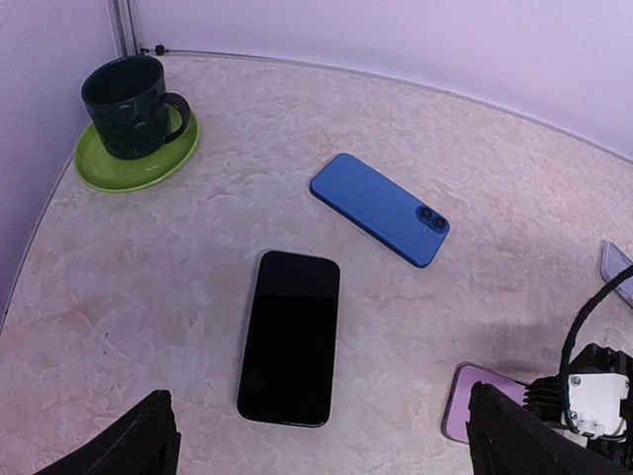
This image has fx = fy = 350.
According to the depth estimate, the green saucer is 33 centimeters from the camera.
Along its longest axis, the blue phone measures 15 centimeters.
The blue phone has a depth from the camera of 36 centimeters.
